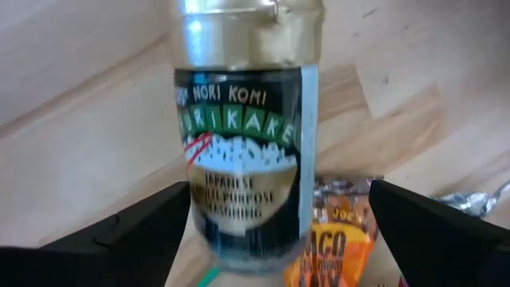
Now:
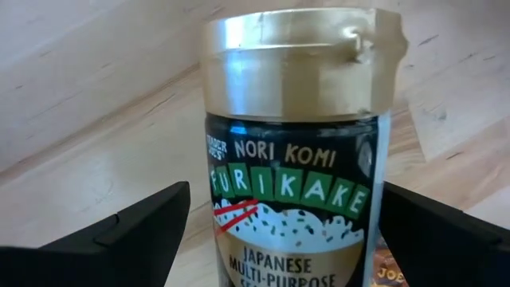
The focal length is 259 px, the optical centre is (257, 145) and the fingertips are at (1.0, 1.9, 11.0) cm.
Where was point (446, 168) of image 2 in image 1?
[390, 125]
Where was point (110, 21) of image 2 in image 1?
out of view
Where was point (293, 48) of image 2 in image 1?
[230, 13]
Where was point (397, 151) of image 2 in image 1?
[347, 109]
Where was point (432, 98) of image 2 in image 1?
[376, 64]
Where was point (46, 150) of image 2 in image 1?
[41, 108]
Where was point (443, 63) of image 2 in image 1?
[383, 33]
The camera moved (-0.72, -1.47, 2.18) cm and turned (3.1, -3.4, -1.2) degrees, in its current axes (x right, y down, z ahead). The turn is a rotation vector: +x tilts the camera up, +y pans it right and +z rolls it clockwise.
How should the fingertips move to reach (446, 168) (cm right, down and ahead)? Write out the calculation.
In image 1: (390, 125)
Lens distortion: small
Corrected for the turn = (390, 125) rotated by (-3.1, 3.4, 1.2) degrees = (410, 142)
Shift in x = 410 - 446 = -36 px
Pixels from centre = 410 - 257 = 153 px
Depth = (focal length * move right - pixels from centre * move ahead) / shift = (259 * (-0.72) - 153 * 2.18) / (-36) = (-186.48 - 333.54) / (-36) = -520.02 / (-36) = 14.4 cm
Right of the camera: about 10.7 cm
Down from the camera: about 1.3 cm
Offset = (right, down, depth) - fingertips = (10.7, 1.3, 14.4) - (1.0, 1.9, 11.0) = (9.7, -0.6, 3.4) cm
Between the fingers? no
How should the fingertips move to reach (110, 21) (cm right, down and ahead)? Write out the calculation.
In image 1: out of view, so can't triangulate
Depth: about 9.4 cm
Right of the camera = (x - centre x) * depth / focal length = (110 - 257) * 9.4 / 259 = -5.3 cm
Down from the camera = (y - centre y) * depth / focal length = (21 - 145) * 9.4 / 259 = -4.5 cm
Offset = (right, down, depth) - fingertips = (-5.3, -4.5, 9.4) - (1.0, 1.9, 11.0) = (-6.3, -6.4, -1.6) cm
Between the fingers? no
